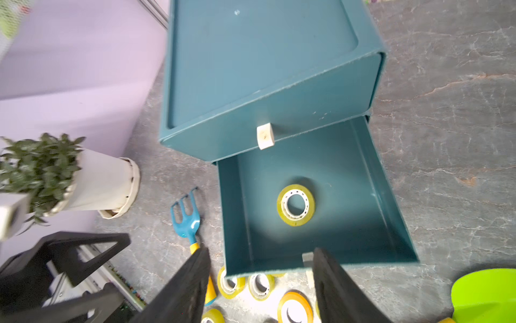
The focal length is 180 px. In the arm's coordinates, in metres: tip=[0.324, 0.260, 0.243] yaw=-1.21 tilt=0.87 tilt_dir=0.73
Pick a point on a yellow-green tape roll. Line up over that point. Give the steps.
Yellow-green tape roll: pixel (294, 220)
Where the gripper would land: (307, 239)
Offset right in the image ≈ -0.012 m
Offset up in the image ≈ 0.020 m
Image right, in the arm's axes = (cos(yaw), sin(yaw)) = (cos(-1.21), sin(-1.21)) = (0.353, -0.936)
Image up, in the arm's axes = (-sin(yaw), cos(yaw)) = (0.936, 0.353)
Move = offset right × image right + offset up × image up = -0.012 × (0.353, -0.936) + 0.020 × (0.936, 0.353) = (0.014, 0.018) m
Goal = tip + move = (0.324, 0.260) + (0.014, 0.018) = (0.338, 0.278) m
Length of the move = √(0.014² + 0.018²) = 0.023 m
Already lined up (within 0.02 m)? 0.023 ≥ 0.02, so no
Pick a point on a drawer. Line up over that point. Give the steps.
Drawer: pixel (282, 63)
Where the gripper would land: (307, 239)
Offset right in the image ≈ 0.015 m, after correcting for the viewing angle (in raw pixels, the point is left of the landing spot)
Offset up in the image ≈ 0.120 m
Image right, in the arm's axes = (cos(yaw), sin(yaw)) = (cos(-1.21), sin(-1.21)) = (0.353, -0.936)
Image up, in the arm's axes = (-sin(yaw), cos(yaw)) = (0.936, 0.353)
Move = offset right × image right + offset up × image up = 0.015 × (0.353, -0.936) + 0.120 × (0.936, 0.353) = (0.118, 0.028) m
Goal = tip + move = (0.324, 0.260) + (0.118, 0.028) = (0.442, 0.288) m
Length of the move = √(0.118² + 0.028²) = 0.121 m
Already lined up (within 0.02 m)? 0.121 ≥ 0.02, so no
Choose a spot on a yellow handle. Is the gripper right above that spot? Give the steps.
Yellow handle: pixel (212, 293)
Where the gripper would land: (307, 239)
Offset right in the image ≈ -0.190 m
Offset up in the image ≈ -0.096 m
Image right, in the arm's axes = (cos(yaw), sin(yaw)) = (cos(-1.21), sin(-1.21)) = (0.353, -0.936)
Image up, in the arm's axes = (-sin(yaw), cos(yaw)) = (0.936, 0.353)
Move = offset right × image right + offset up × image up = -0.190 × (0.353, -0.936) + (-0.096) × (0.936, 0.353) = (-0.157, 0.144) m
Goal = tip + move = (0.324, 0.260) + (-0.157, 0.144) = (0.167, 0.404) m
Length of the move = √((-0.157)² + 0.144²) = 0.213 m
Lined up (within 0.02 m)? 0.213 ≥ 0.02, so no
